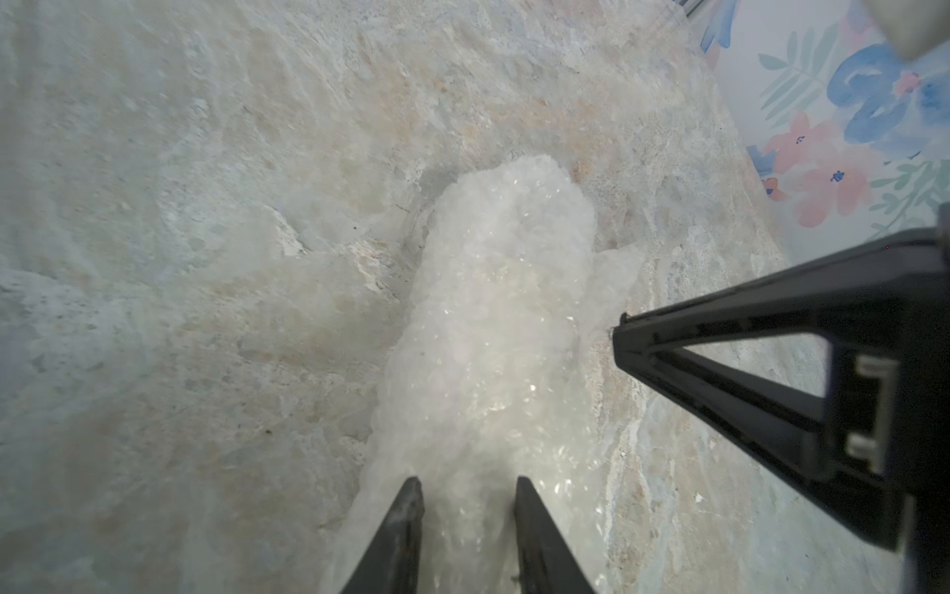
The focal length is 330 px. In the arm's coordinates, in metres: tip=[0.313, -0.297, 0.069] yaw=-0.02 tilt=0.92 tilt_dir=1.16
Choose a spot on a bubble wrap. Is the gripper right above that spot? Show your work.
Bubble wrap: pixel (504, 318)
Where the gripper would land: (468, 490)
Gap right in the picture ≈ 0.016 m
Gap up in the picture ≈ 0.051 m
Picture right, in the arm's axes = (cos(yaw), sin(yaw)) = (cos(-0.02), sin(-0.02)) = (1.000, -0.020)
Picture up, in the arm's axes = (-sin(yaw), cos(yaw)) = (0.020, 1.000)
Move = gap right * picture right + gap up * picture up = 0.016 * (1.000, -0.020) + 0.051 * (0.020, 1.000) = (0.017, 0.051) m
Target = tip + move = (0.313, -0.297) + (0.017, 0.051) = (0.330, -0.246) m
Length of the move = sqrt(0.017^2 + 0.051^2) = 0.054 m
Lined up (within 0.02 m)? 0.054 >= 0.02, so no
